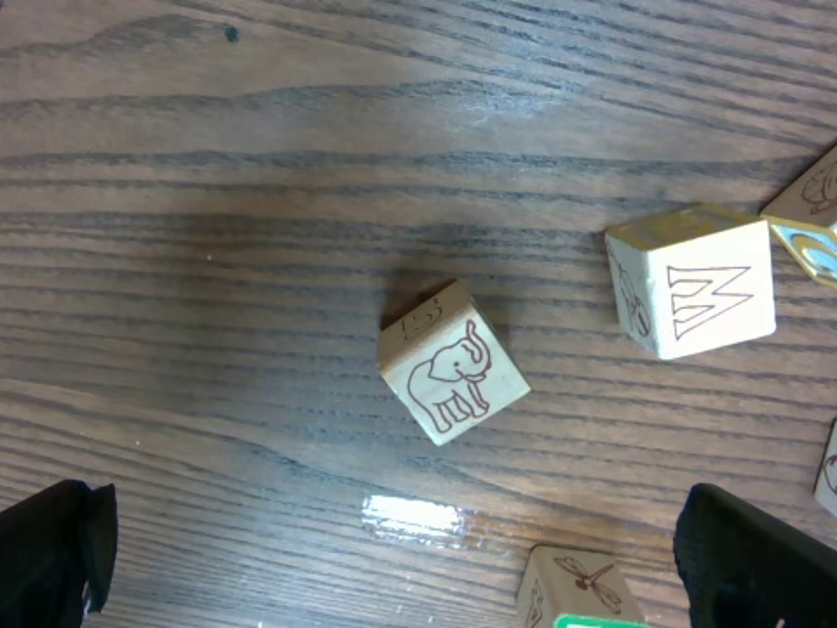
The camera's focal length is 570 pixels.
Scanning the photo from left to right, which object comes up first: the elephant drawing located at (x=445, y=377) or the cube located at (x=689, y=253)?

the elephant drawing

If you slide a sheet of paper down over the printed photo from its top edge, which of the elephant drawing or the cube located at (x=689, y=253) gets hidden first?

the cube

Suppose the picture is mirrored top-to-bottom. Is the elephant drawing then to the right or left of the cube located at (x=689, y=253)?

left

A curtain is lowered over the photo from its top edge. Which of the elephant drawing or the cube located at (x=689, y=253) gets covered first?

the cube

